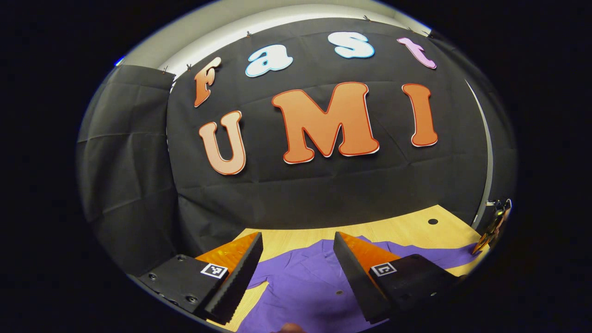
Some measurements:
How much distance separates the camera from the spot at (275, 175) (mm)? Reply in plain English.
Roughly 661mm from the viewpoint.
Find which of the spot at (213, 244) and the spot at (403, 234) lies farther from the camera. Reply in plain English.
The spot at (213, 244).
So is the spot at (282, 96) further from the camera than 240mm, would you say? Write 1 for yes and 0 for no.
1
Estimate how far from the lens the wooden table located at (411, 228) is. (Unit: mm) Reply in plain English.
The depth is 469mm.
Compare the depth of the spot at (316, 104) and the spot at (385, 267). Which is farther? Reply in plain English.
Looks like the spot at (316, 104).
What distance separates the spot at (381, 120) from the camera (mm)? Reply in plain English.
Depth: 470mm.
